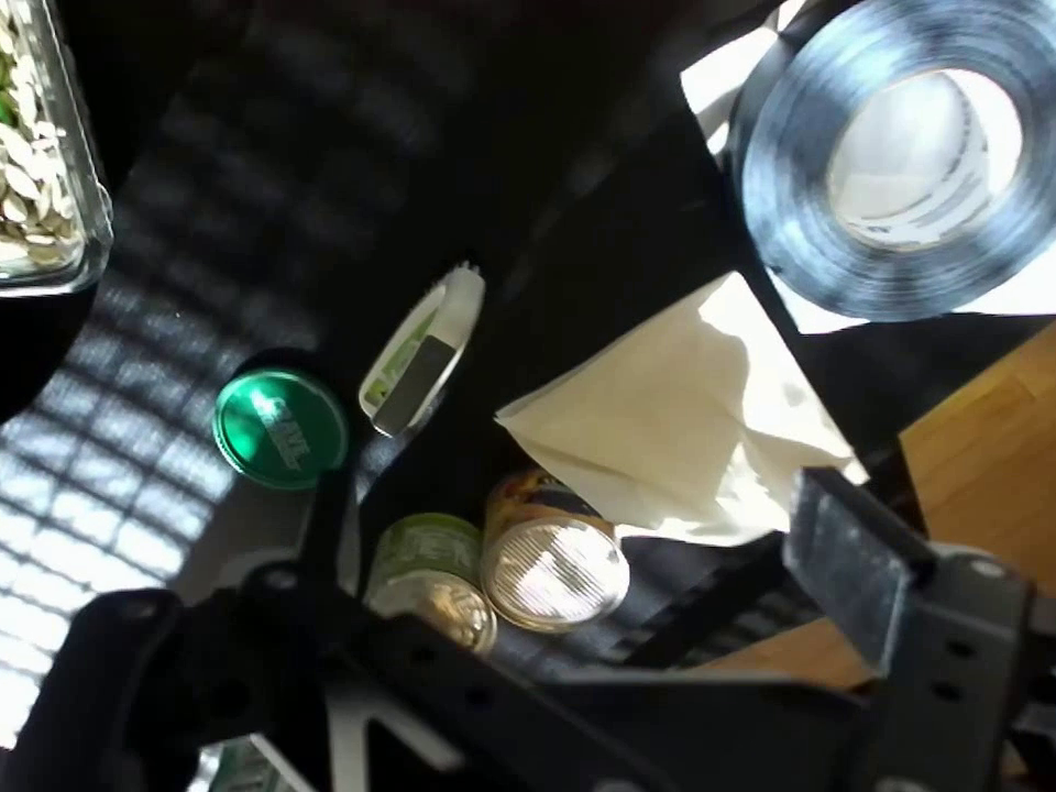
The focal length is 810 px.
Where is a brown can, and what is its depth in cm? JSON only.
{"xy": [556, 573], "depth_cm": 47.7}
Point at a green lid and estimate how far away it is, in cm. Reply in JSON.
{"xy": [282, 425], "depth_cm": 51.3}
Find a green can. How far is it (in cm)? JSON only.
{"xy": [424, 581], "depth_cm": 50.0}
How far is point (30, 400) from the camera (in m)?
0.527
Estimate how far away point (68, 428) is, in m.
0.536
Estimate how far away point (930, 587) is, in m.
0.113
